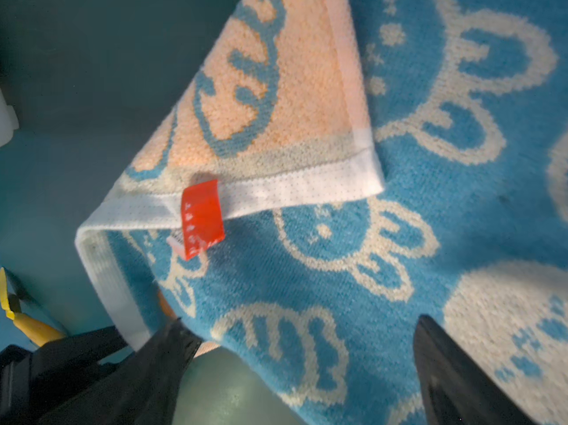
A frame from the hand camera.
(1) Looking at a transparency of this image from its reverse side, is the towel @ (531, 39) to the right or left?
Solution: left
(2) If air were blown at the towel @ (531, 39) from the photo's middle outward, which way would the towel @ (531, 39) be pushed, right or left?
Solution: right
